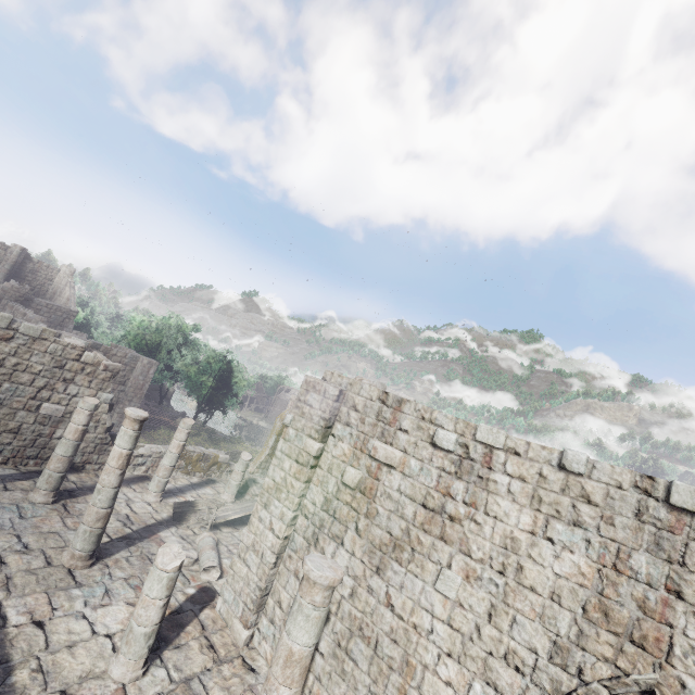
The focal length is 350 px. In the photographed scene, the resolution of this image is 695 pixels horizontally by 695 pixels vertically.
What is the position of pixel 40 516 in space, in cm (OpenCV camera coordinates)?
(-892, 491, 1011)

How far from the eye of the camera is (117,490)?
9086 mm

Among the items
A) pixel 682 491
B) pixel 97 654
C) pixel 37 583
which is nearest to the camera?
pixel 682 491

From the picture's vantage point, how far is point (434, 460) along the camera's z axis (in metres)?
7.46

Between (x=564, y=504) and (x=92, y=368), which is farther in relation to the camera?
(x=92, y=368)

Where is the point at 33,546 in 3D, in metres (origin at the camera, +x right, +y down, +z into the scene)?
(-7.97, 5.05, 8.81)

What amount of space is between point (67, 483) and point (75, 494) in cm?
85

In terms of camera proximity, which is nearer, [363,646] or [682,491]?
[682,491]

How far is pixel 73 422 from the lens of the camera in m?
11.1

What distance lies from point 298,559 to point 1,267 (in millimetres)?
51893

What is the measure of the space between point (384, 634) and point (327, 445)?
399cm

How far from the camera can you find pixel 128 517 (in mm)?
11852

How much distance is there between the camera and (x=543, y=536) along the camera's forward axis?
6.04 meters

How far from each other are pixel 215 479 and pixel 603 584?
17.4 metres

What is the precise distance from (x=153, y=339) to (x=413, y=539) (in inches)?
1427

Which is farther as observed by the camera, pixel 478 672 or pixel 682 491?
pixel 478 672

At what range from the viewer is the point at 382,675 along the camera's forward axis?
6645 mm

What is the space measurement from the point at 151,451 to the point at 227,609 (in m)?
9.48

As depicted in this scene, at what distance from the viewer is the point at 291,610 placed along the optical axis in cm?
490

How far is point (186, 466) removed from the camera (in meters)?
17.3

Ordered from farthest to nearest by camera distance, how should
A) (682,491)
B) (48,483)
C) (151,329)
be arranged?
(151,329)
(48,483)
(682,491)

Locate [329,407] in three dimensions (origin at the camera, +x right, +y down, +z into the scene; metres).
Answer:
(-0.46, 1.54, 8.85)

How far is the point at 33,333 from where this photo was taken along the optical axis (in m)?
11.9
